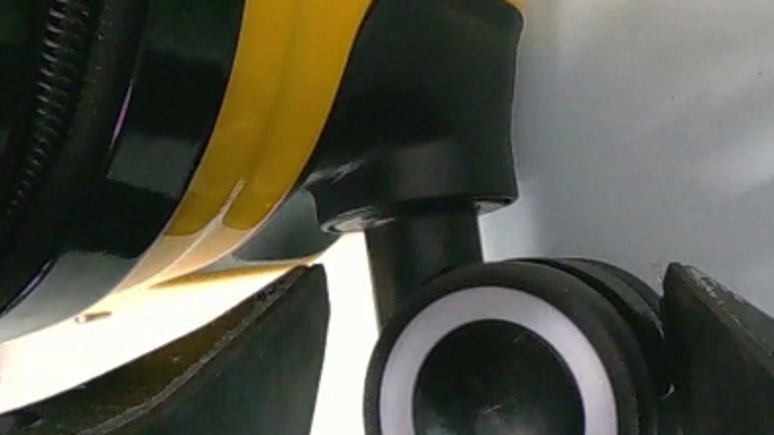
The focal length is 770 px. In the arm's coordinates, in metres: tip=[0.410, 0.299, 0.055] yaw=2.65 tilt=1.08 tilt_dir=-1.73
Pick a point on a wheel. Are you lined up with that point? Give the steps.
Wheel: pixel (499, 416)
Spot straight below the gripper: (493, 281)
Error right in the image: about 0.010 m
Error up in the image: about -0.022 m
Image right, in the arm's axes = (cos(yaw), sin(yaw)) = (cos(2.65), sin(2.65)) = (-0.882, 0.472)
Image up, in the arm's axes = (-sin(yaw), cos(yaw)) = (-0.472, -0.882)
Move = error right * image right + error up * image up = 0.010 * (-0.882, 0.472) + (-0.022) * (-0.472, -0.882) = (0.002, 0.024) m
New position = tip + move = (0.410, 0.299) + (0.002, 0.024) = (0.412, 0.323) m
Distance to move = sqrt(0.002^2 + 0.024^2) = 0.024 m
Lined up (within 0.02 m)? 0.024 >= 0.02, so no
